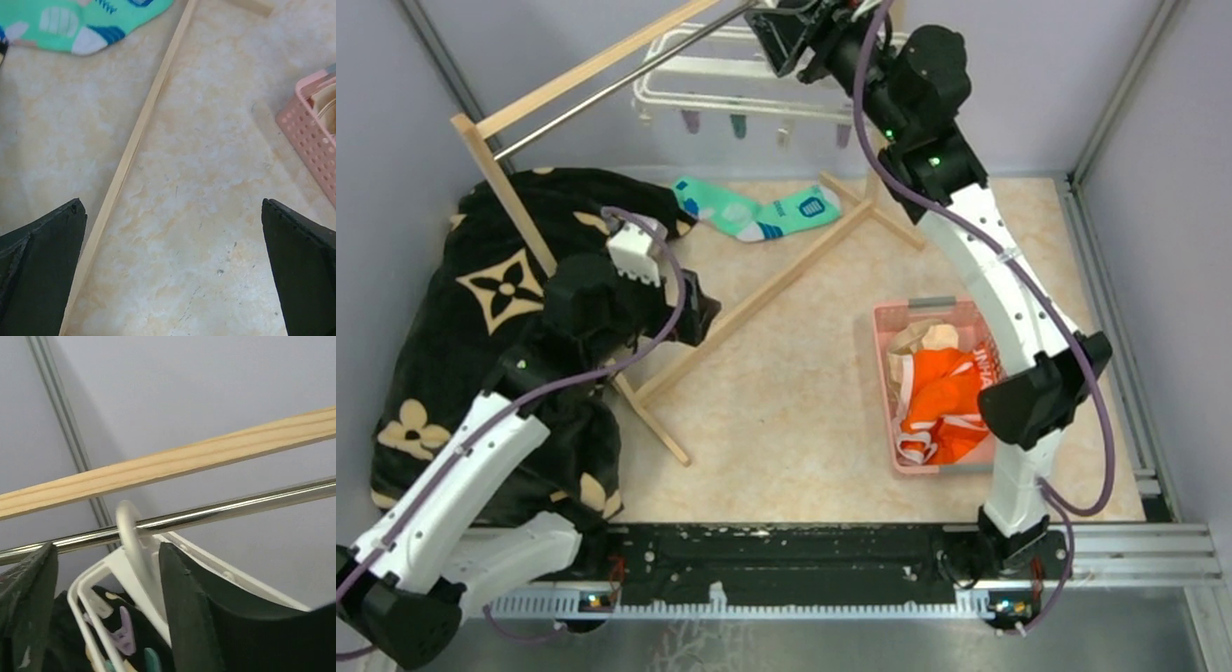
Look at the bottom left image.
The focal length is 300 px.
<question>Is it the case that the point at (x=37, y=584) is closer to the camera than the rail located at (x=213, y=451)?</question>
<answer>Yes.</answer>
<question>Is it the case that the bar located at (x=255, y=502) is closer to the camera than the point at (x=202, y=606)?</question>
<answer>No.</answer>
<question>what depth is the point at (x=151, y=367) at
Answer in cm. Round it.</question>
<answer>~51 cm.</answer>
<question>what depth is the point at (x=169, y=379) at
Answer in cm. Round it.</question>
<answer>~50 cm.</answer>
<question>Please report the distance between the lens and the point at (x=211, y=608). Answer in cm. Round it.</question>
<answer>~8 cm.</answer>
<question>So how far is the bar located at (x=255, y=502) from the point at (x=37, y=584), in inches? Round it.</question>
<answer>~4 in.</answer>
